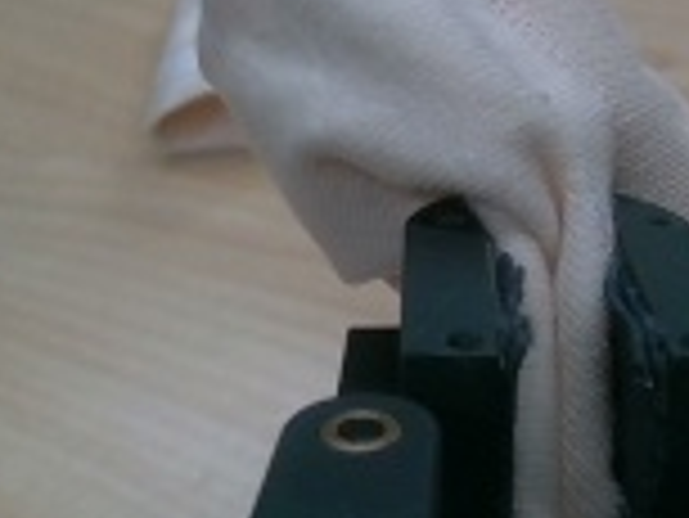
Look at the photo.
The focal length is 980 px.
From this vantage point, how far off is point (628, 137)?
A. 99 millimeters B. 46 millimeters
A
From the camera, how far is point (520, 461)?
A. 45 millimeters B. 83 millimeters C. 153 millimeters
B
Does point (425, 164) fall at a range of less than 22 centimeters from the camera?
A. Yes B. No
A
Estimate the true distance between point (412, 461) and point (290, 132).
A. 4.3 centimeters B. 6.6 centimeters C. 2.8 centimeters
A
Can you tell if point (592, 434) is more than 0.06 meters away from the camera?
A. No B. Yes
B
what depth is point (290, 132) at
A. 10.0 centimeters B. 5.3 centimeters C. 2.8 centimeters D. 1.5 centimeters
A
